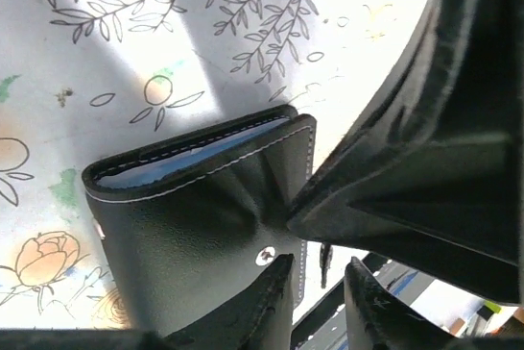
[request] What's the fingertip-to-target distance if the target is the card holder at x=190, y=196, in centimetres?
[reply] 5.4 cm.
